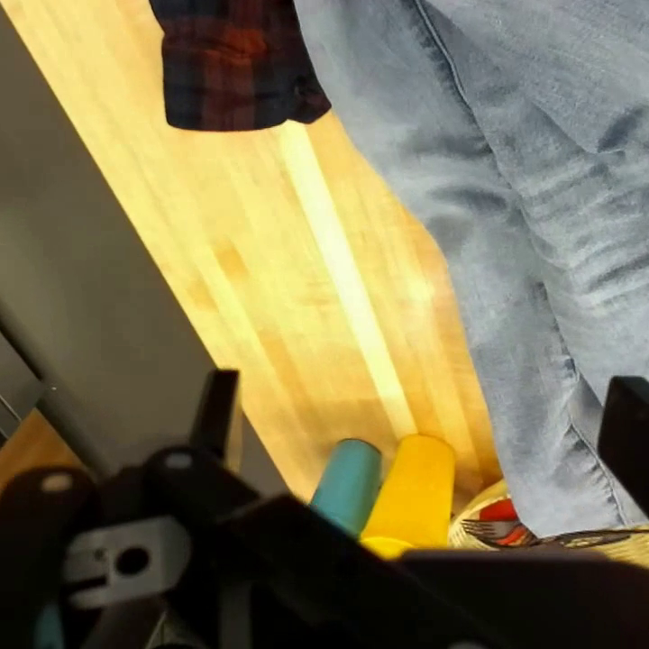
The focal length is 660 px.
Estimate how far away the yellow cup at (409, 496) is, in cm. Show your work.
Real size: about 7.2 cm
Endpoints: (378, 494), (452, 500)
Apparent size = sqrt((452 - 378)^2 + (500 - 494)^2) = 74 px
Distance = focal length * real size / apparent size = 660 * 7.2 / 74 = 64.2 cm
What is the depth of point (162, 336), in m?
2.43
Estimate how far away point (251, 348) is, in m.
0.68
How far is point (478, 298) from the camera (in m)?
0.48
